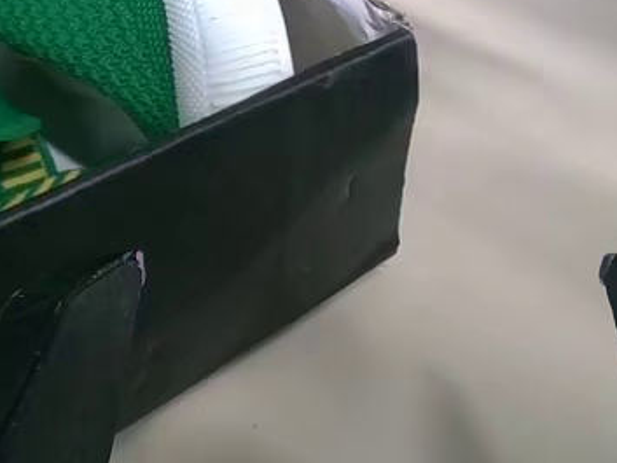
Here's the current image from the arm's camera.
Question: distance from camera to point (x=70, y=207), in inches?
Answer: Around 4.1 in.

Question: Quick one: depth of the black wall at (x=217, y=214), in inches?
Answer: It's about 5.0 in away.

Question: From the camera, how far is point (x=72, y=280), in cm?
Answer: The camera is 8.8 cm from point (x=72, y=280).

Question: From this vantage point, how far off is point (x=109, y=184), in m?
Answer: 0.108 m from the camera.

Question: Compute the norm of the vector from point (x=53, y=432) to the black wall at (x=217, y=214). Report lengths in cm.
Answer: About 6.3 cm, straight-line.

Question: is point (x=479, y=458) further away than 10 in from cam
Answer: no

